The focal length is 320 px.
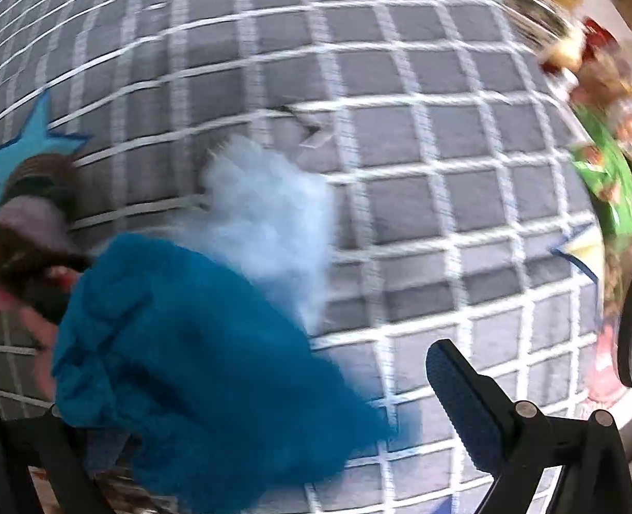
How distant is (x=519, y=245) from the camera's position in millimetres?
165

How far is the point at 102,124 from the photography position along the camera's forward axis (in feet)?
0.551

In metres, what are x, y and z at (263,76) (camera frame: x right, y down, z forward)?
(-0.030, -0.109, 0.169)

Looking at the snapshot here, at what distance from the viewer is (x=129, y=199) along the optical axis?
16.7cm

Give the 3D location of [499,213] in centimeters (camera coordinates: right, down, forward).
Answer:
(11.0, -2.5, 16.6)

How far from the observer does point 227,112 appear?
16.9 centimetres

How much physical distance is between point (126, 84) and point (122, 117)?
1.06 inches

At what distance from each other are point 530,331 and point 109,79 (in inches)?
13.10

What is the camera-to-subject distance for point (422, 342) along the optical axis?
16.6 cm

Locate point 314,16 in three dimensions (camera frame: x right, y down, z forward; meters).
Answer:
(0.002, -0.160, 0.169)

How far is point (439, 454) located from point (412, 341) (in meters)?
0.084

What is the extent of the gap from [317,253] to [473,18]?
0.673ft

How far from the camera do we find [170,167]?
0.167 m

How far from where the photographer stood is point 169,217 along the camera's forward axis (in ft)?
0.545

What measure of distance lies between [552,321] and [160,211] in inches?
9.96

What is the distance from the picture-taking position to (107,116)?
0.551 ft

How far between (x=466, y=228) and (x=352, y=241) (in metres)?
0.067

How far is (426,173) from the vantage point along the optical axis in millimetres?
168
